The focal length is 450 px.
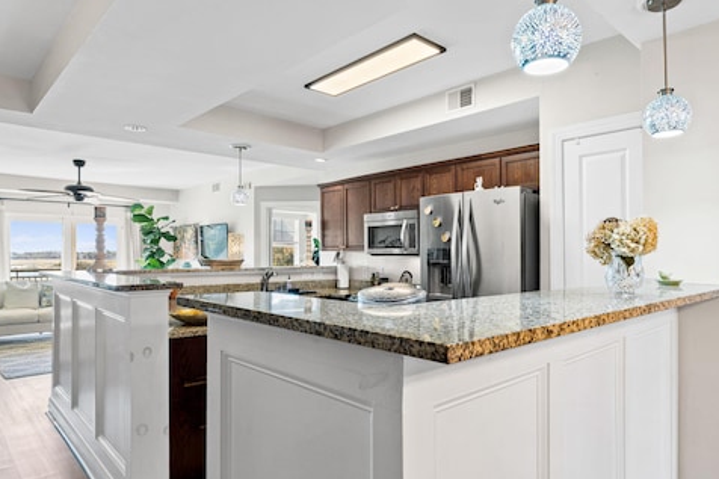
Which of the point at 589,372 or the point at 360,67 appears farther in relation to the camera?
the point at 360,67

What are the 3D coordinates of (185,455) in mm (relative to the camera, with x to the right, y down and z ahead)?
(-932, 1169, 2490)

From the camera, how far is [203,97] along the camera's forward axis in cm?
317

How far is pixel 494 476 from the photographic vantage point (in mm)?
1046

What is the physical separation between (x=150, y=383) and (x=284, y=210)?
18.1 ft

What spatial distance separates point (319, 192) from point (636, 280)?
5026mm

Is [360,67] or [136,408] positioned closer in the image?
[136,408]

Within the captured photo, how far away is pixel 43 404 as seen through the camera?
13.3 feet

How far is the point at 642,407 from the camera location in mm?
1697

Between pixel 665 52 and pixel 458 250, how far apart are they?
6.16 ft

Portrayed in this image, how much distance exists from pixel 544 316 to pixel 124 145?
6.01m

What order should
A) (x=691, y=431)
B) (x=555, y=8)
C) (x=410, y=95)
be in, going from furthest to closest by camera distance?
(x=410, y=95) → (x=691, y=431) → (x=555, y=8)

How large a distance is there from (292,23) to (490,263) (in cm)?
204

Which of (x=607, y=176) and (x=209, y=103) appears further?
(x=209, y=103)

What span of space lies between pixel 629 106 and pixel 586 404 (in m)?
2.00

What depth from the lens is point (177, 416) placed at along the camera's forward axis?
2465mm

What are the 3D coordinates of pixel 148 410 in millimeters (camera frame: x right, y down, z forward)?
(-1006, 826, 2244)

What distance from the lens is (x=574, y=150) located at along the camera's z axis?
2.82 metres

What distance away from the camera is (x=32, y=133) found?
17.5 feet

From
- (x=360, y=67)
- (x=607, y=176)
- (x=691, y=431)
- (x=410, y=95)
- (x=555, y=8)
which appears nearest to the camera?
(x=555, y=8)

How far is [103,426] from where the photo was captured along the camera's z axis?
2.62 metres

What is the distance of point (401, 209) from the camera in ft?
15.0

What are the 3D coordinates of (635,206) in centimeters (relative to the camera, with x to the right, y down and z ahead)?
(162, -19, 252)
